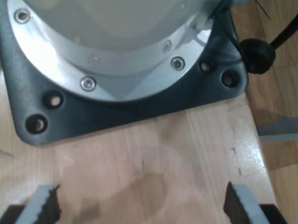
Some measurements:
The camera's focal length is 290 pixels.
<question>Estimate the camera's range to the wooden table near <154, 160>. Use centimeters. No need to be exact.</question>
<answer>About 18 centimeters.</answer>
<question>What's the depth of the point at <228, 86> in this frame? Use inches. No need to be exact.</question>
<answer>Looks like 7 inches.</answer>
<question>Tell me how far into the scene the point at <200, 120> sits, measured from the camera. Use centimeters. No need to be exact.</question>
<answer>Approximately 19 centimeters.</answer>
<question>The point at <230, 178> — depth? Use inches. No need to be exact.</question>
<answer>I'd say 7 inches.</answer>
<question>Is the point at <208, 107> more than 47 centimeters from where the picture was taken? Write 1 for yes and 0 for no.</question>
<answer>0</answer>
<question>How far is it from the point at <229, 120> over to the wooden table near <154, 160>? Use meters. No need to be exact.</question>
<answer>That's roughly 0.06 meters.</answer>
